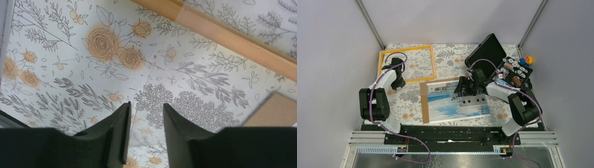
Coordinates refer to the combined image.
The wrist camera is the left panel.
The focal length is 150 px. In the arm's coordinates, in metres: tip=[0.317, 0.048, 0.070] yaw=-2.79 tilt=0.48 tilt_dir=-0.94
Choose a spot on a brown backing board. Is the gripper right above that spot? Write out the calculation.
Brown backing board: pixel (273, 108)
Where the gripper would land: (153, 82)
Gap right in the image ≈ 0.154 m
Gap up in the image ≈ -0.025 m
Image right, in the arm's axes = (cos(yaw), sin(yaw)) = (cos(-2.79), sin(-2.79)) = (-0.939, -0.344)
Image up, in the arm's axes = (-sin(yaw), cos(yaw)) = (0.344, -0.939)
Move = gap right * image right + gap up * image up = 0.154 * (-0.939, -0.344) + (-0.025) * (0.344, -0.939) = (-0.153, -0.030) m
New position = tip + move = (0.317, 0.048) + (-0.153, -0.030) = (0.164, 0.018) m
Distance to move = sqrt((-0.153)^2 + (-0.030)^2) = 0.156 m
Lined up (within 0.02 m)? 0.156 >= 0.02, so no
